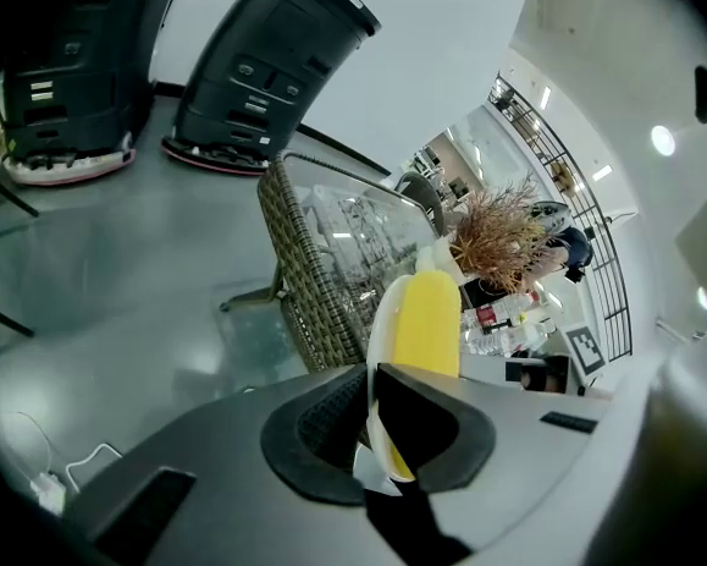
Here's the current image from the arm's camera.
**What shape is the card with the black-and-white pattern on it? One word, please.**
Square

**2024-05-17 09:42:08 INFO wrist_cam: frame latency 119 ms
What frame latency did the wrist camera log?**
119 ms

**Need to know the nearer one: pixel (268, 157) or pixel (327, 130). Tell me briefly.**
Closer: pixel (268, 157)

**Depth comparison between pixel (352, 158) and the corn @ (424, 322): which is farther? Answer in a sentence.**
Pixel (352, 158) is deeper.

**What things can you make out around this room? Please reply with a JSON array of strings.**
["black gripper fingers", "yellow and white object", "glass-topped wicker table", "dried plant", "plastic bottles", "black-and-white square marker", "dark wheeled machines", "metal railing", "ceiling lights", "white cable"]

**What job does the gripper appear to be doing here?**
Gripping or moving a yellow and white object

